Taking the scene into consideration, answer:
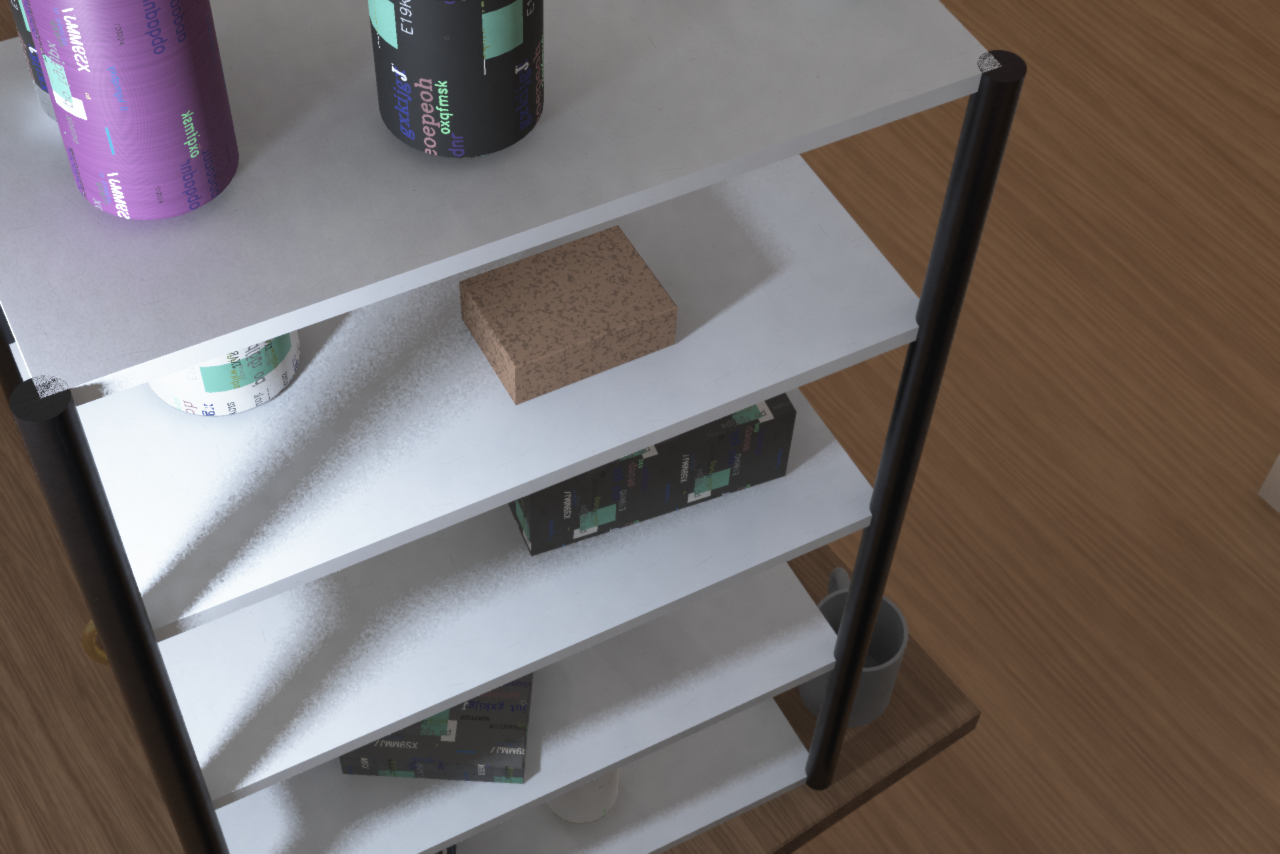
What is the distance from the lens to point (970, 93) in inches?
29.74

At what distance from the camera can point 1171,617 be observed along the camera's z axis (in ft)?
7.71

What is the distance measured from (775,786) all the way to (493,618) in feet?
1.27

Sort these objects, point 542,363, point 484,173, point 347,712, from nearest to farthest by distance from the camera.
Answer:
point 484,173 → point 542,363 → point 347,712

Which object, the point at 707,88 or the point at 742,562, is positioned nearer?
the point at 707,88

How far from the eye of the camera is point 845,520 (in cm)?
100.4

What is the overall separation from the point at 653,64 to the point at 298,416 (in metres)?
0.24

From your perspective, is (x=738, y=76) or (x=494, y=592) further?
(x=494, y=592)

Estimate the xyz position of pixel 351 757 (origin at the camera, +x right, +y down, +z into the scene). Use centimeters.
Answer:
(-17.5, 20.0, 105.6)

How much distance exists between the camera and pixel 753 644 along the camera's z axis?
1.14 meters

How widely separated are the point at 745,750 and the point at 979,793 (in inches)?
38.96

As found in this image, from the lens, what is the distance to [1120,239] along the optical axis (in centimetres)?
278.9

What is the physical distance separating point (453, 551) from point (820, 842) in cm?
127.0

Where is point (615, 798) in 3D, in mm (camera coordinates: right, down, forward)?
(-17, 264, 1238)

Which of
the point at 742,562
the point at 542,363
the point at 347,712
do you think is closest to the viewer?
the point at 542,363

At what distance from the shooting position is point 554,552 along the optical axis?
983mm

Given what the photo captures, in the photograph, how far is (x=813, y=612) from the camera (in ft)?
3.80

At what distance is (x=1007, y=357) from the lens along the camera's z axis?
262.5 centimetres

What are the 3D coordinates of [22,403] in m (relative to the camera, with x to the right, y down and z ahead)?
(-0.219, -0.008, 0.618)

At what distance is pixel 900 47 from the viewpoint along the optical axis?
2.484 feet

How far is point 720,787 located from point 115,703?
0.45 meters

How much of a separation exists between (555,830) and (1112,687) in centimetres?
124.8
